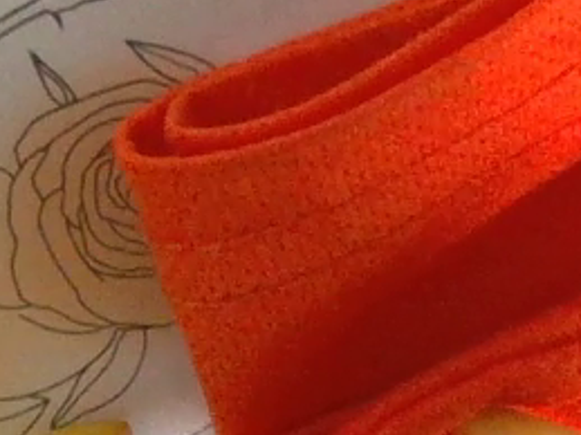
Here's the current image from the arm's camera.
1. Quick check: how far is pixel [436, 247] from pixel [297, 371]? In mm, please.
That's roughly 19 millimetres.
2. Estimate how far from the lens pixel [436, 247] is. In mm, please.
Depth: 89 millimetres.
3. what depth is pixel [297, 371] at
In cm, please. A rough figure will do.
The depth is 9 centimetres.
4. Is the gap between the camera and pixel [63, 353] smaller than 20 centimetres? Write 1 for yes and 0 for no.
1
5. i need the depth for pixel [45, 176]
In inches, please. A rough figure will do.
Depth: 3 inches.
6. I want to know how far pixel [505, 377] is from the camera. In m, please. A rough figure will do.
0.09 metres.
